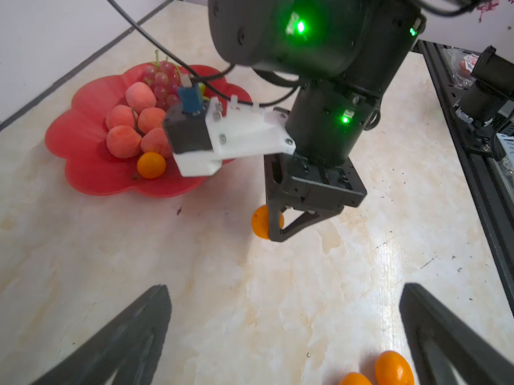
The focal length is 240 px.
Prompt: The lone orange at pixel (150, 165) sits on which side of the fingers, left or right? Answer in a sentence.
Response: In this image, the lone orange at pixel (150, 165) sits on the gripper's left.

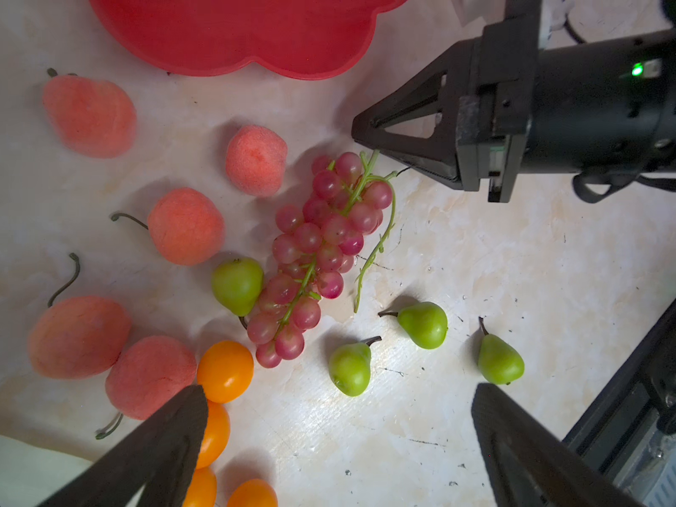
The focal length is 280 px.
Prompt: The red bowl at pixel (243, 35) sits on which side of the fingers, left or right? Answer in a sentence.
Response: In this image, the red bowl at pixel (243, 35) sits on the gripper's left.

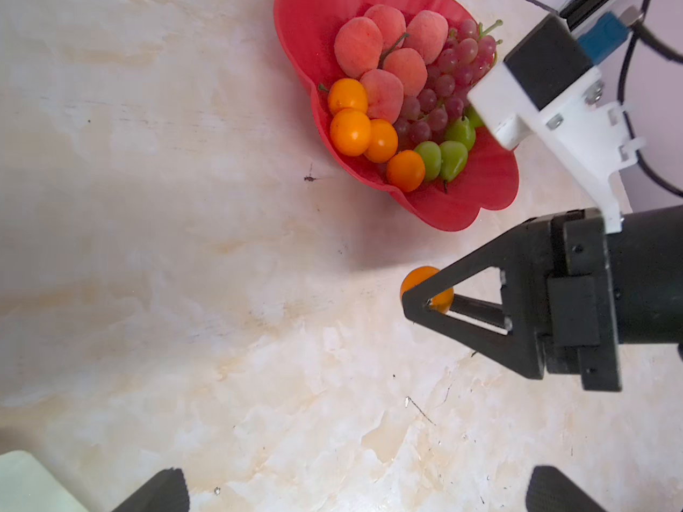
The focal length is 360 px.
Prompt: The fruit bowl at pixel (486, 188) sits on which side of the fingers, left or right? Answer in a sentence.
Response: In this image, the fruit bowl at pixel (486, 188) sits on the gripper's right.

